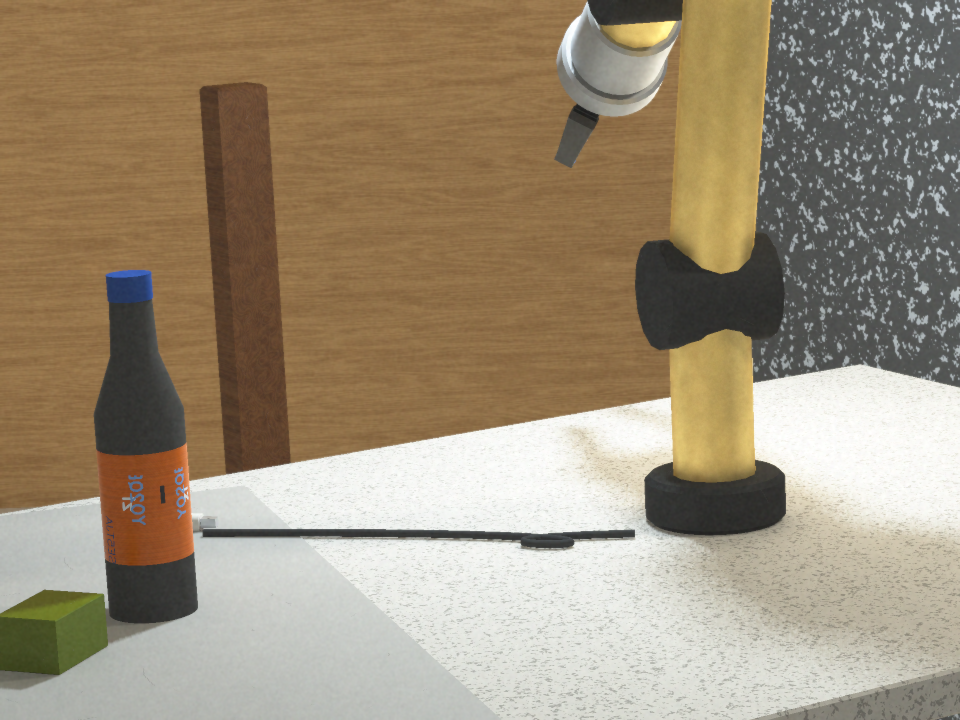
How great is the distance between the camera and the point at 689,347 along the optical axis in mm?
1858

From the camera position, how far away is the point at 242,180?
3.041 m

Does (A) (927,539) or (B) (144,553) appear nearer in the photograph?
(B) (144,553)

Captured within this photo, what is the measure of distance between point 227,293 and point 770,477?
1303 millimetres

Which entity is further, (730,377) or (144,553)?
(730,377)

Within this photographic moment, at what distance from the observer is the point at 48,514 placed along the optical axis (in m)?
2.013

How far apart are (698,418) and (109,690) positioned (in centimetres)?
51.0

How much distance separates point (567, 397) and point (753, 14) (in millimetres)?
3612

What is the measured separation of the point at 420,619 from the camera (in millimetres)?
1692

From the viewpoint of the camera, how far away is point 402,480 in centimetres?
207.0

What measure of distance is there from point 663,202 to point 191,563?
362.0 centimetres

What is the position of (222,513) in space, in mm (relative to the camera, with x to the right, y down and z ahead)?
(-199, 119, 1990)

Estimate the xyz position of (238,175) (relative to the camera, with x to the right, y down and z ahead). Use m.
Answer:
(-0.285, -0.218, 3.037)

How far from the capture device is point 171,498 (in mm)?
1702

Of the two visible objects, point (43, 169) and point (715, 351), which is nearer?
point (715, 351)

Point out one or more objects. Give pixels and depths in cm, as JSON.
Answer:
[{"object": "block", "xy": [52, 632], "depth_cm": 160.4}]

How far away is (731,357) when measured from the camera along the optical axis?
1.857 metres

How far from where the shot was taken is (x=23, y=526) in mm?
1980
